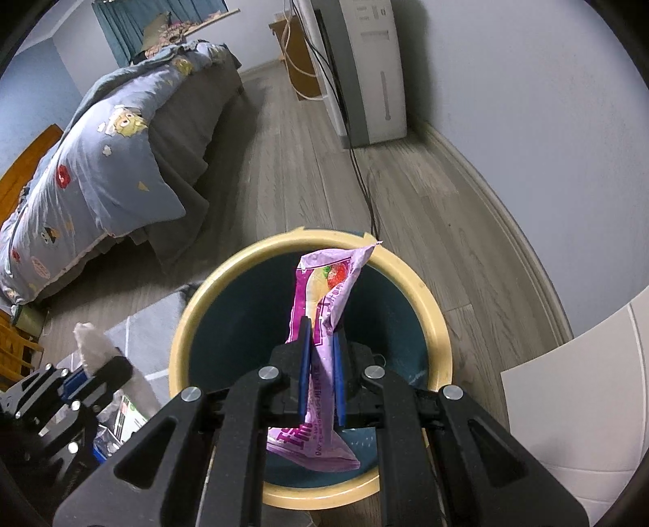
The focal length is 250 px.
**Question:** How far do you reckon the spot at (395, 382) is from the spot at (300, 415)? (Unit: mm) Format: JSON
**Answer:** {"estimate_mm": 33}

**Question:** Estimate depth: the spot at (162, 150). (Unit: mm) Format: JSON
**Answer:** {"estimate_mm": 560}

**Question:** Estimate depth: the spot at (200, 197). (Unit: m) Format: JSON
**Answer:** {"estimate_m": 0.656}

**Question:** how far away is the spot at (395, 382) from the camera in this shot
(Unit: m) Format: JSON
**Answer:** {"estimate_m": 0.073}

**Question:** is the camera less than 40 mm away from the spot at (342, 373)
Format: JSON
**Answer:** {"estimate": false}

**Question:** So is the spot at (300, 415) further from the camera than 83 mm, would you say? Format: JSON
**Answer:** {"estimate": false}

